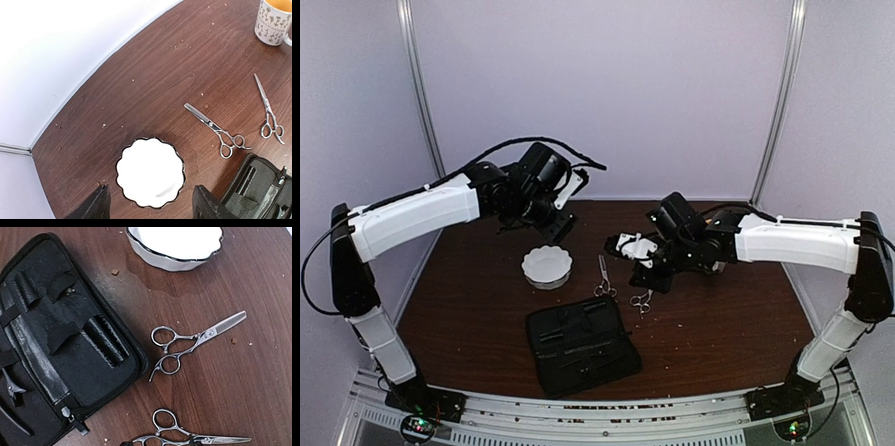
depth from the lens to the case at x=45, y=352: 7.9 inches.
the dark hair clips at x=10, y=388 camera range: 6.8 inches.
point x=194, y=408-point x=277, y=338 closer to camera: Point x=194, y=408.
